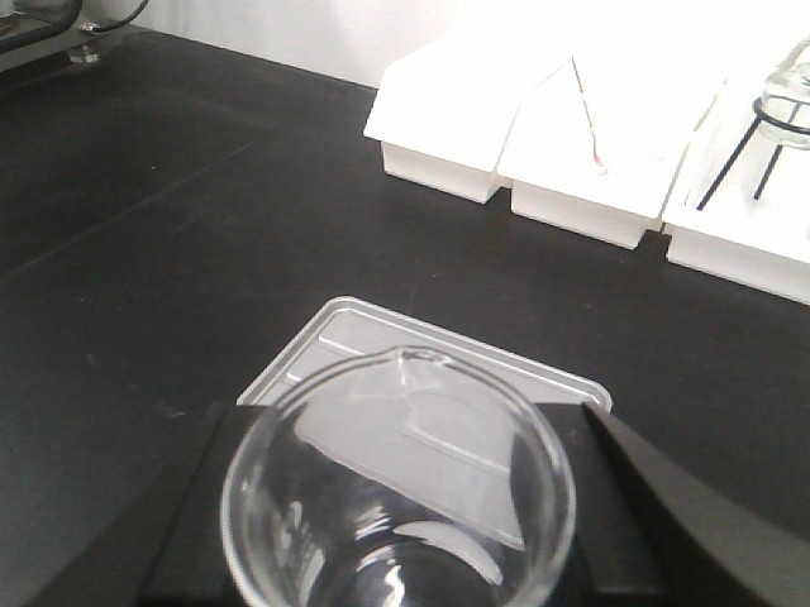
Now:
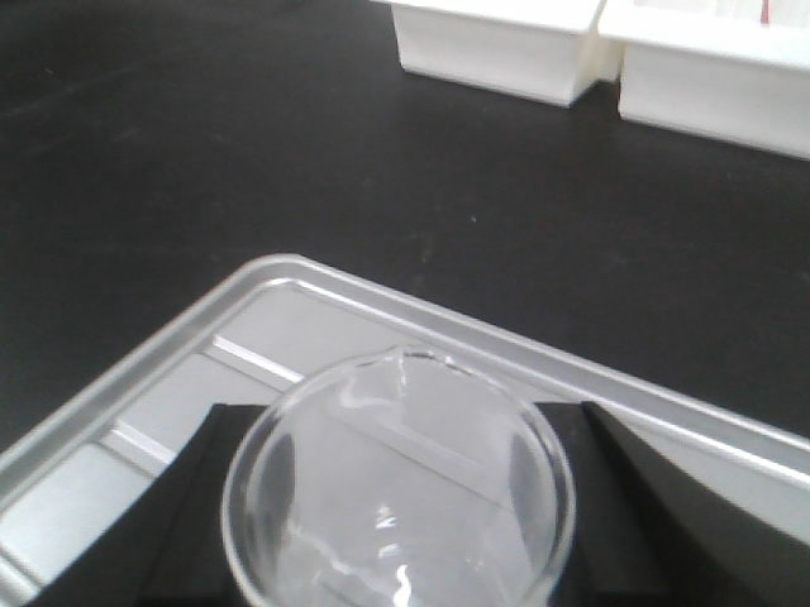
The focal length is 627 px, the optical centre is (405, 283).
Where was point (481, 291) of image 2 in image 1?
[440, 312]
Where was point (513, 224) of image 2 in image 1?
[455, 276]
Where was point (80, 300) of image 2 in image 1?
[243, 321]
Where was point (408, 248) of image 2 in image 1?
[402, 291]
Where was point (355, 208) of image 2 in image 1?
[372, 268]
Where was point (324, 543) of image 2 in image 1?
moved
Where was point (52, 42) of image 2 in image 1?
[144, 143]
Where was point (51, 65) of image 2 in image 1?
[153, 164]
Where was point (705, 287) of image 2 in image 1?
[545, 309]
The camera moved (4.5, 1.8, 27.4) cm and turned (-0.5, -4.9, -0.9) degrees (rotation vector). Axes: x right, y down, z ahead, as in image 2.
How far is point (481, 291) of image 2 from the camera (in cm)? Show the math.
In image 1: (440, 312)
Lens distortion: small
With the camera's turn undone = (440, 312) rotated by (0.5, 4.9, 0.9) degrees = (494, 308)
Parallax in y = 308 − 291 = 17 px
Pixels from centre = 308 − 283 = 25 px
Depth = (focal length × move down − pixels from centre × move ahead) ÷ parallax = (627 × 1.8 − 25 × 27.4) ÷ 17 = (1128.6 − 685) ÷ 17 = 443.6 ÷ 17 = 26.1 cm
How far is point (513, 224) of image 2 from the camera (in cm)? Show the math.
In image 1: (455, 276)
Lens distortion: small
With the camera's turn undone = (455, 276) rotated by (0.5, 4.9, 0.9) degrees = (510, 272)
Parallax in y = 272 − 224 = 48 px
Pixels from centre = 272 − 283 = -11 px
Depth = (focal length × move down − pixels from centre × move ahead) ÷ parallax = (627 × 1.8 − (-11) × 27.4) ÷ 48 = (1128.6 − (-301.4)) ÷ 48 = 1430 ÷ 48 = 29.8 cm
